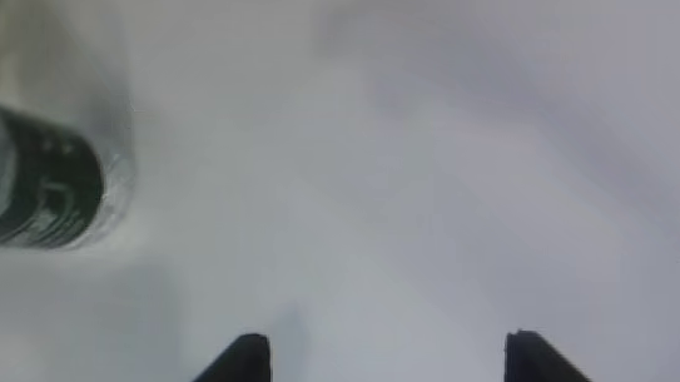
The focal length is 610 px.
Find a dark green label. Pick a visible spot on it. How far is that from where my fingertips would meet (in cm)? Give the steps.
Where the fingertips would meet: pixel (388, 375), depth ≈ 12.0 cm
Dark green label: pixel (56, 193), depth ≈ 25.6 cm
Forward = object depth − fingertip depth = 25.6 − 12.0 = 13.6 cm
Right of the fingertips ≈ -13.4 cm
Down from the fingertips ≈ -4.0 cm
Distance = √(forward² + right² + down²) = √(13.6² + (-13.4)² + (-4.0)²) = 19.5 cm
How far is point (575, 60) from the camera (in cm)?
28.3
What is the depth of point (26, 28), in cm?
33.2
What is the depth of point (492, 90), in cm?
28.7
